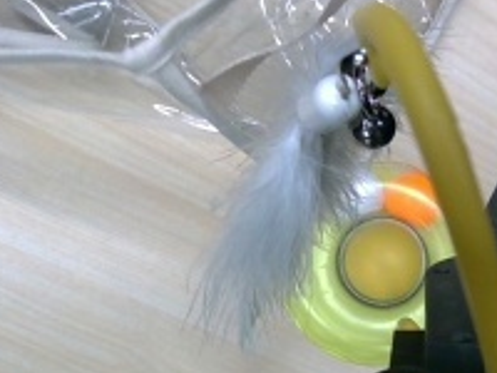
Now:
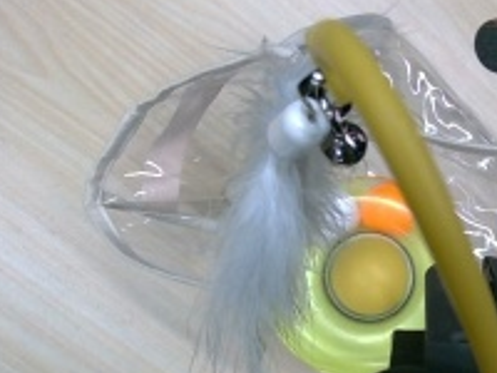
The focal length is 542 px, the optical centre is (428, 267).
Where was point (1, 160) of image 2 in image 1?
out of view
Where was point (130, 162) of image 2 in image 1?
out of view
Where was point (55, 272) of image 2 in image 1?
out of view
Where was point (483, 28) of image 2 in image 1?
out of view
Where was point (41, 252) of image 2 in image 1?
out of view
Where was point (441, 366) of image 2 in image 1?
on the gripper
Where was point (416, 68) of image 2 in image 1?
out of view
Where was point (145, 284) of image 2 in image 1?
out of view
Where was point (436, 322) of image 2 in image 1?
on the gripper
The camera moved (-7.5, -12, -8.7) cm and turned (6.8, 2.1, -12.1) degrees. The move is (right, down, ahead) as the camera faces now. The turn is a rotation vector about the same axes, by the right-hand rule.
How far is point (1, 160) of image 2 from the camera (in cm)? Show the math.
In image 1: out of view, so can't triangulate
Estimated depth ≈ 41.3 cm
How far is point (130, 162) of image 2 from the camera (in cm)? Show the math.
In image 1: out of view, so can't triangulate
Estimated depth ≈ 36.1 cm
